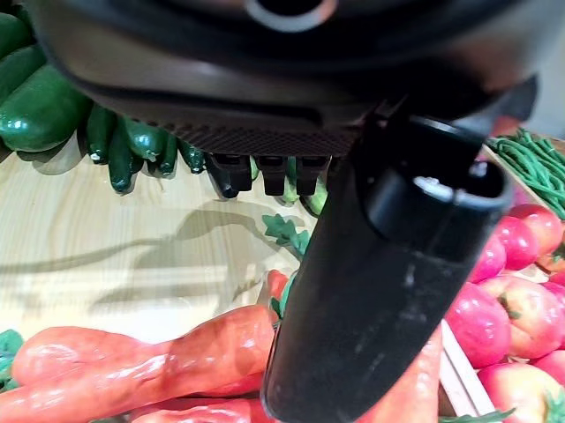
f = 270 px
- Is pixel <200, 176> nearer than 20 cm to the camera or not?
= No
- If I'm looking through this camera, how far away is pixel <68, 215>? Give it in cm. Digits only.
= 23.0
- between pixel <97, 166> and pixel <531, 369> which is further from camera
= pixel <97, 166>
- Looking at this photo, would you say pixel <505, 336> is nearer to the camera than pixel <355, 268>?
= No
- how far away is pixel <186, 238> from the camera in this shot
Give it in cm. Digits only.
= 25.0
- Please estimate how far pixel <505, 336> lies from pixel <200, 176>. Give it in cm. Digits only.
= 31.5
